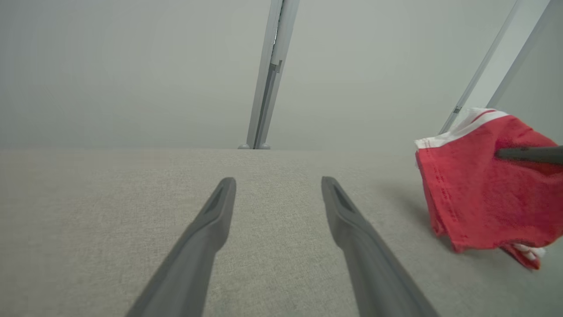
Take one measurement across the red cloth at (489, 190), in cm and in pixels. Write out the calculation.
True span ≈ 16.7 cm
Opposite edges: (489, 110), (489, 248)
Span in the image = 248 − 110 = 138 px
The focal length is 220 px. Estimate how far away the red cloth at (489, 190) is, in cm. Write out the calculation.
Depth = focal length × true span / span in the image = 220 × 16.7 / 138 = 26.6 cm
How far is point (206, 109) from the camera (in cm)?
58.0
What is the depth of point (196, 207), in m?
0.218
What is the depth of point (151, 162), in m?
0.278
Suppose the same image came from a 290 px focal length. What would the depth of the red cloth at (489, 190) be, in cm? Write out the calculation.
Depth = focal length × true span / span in the image = 290 × 16.7 / 138 = 35.1 cm
